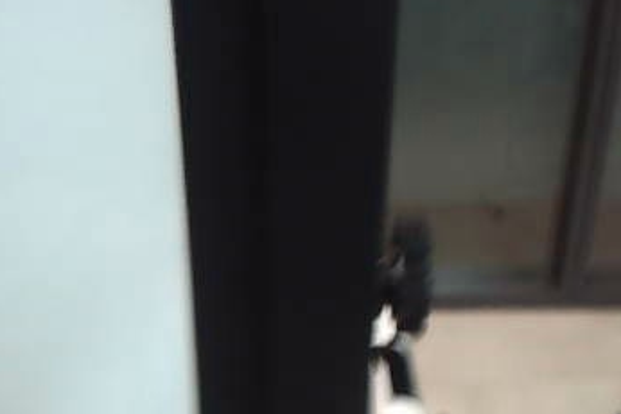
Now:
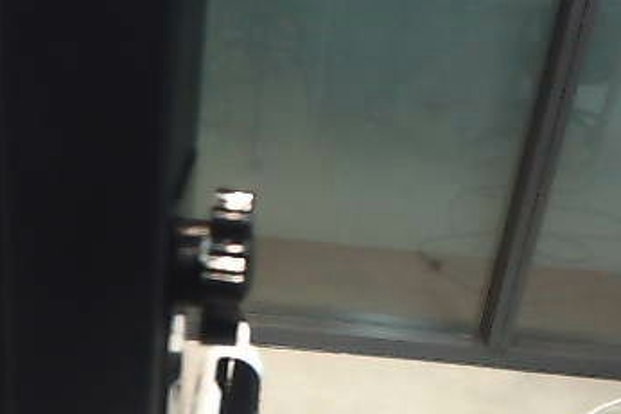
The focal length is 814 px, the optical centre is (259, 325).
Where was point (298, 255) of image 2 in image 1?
hidden
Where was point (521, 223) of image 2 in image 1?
[583, 162]
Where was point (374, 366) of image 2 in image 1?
[444, 321]
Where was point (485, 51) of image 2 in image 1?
out of view
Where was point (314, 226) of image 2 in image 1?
hidden
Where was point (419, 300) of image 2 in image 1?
[484, 251]
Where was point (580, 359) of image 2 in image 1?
out of view
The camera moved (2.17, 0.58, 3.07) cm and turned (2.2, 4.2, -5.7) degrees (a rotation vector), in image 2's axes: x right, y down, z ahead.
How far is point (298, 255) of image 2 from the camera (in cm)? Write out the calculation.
In image 1: hidden, so can't triangulate
Depth by eye ≈ 176.2 cm
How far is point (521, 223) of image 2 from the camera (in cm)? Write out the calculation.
In image 1: (583, 162)
Lens distortion: small
Corrected for the turn = (583, 162) rotated by (-2.2, -4.2, 5.7) degrees = (527, 227)
Shift in x = 527 - 521 = 6 px, too small to triangulate
Depth by eye ≈ 173.5 cm
